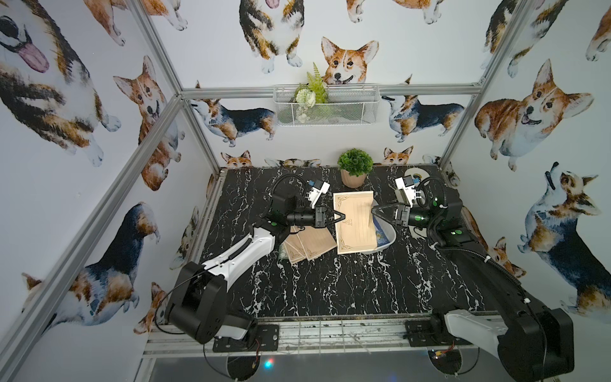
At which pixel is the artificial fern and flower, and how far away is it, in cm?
(306, 96), 83.7 cm
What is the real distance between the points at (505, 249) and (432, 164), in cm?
53.3
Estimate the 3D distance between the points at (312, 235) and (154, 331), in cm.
61.1
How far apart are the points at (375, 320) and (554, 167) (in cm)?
71.4
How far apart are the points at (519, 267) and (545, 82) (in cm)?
59.7
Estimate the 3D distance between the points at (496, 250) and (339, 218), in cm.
66.6
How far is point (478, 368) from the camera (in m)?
0.702
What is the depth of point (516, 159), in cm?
82.3
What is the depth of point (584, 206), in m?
0.615
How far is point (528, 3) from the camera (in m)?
0.731
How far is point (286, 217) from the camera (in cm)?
64.3
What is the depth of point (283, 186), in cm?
66.1
